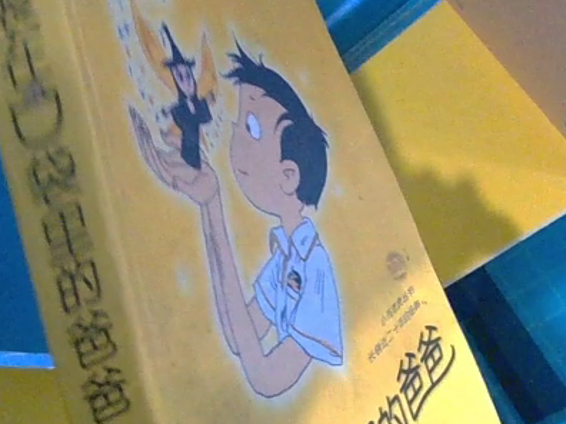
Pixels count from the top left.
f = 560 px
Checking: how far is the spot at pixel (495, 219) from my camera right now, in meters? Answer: approximately 0.410 m
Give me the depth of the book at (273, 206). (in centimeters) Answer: approximately 14.3 cm
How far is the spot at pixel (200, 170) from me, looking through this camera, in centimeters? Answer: approximately 12.1 cm
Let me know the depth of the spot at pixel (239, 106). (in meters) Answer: approximately 0.145 m
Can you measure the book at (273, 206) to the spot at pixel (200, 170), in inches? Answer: approximately 1.1 in
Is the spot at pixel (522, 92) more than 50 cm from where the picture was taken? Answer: nope
